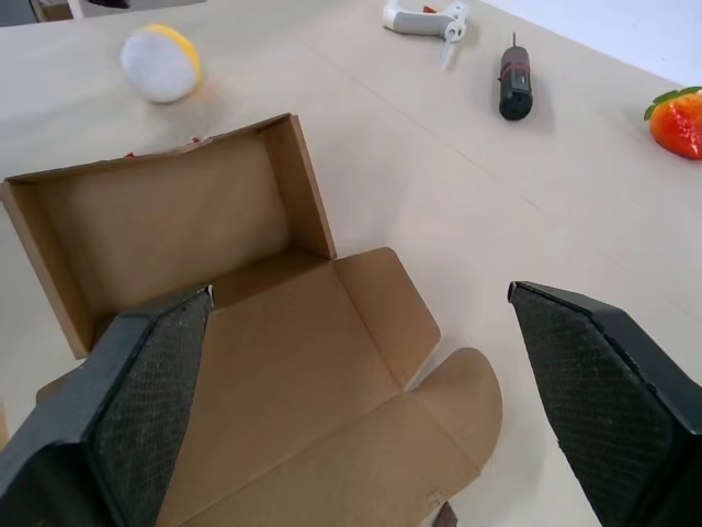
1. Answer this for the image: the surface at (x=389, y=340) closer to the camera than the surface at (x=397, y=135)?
yes
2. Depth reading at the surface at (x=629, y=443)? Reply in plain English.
6.4 cm, roughly.
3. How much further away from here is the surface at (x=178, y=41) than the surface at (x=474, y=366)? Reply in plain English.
16.1 cm farther.
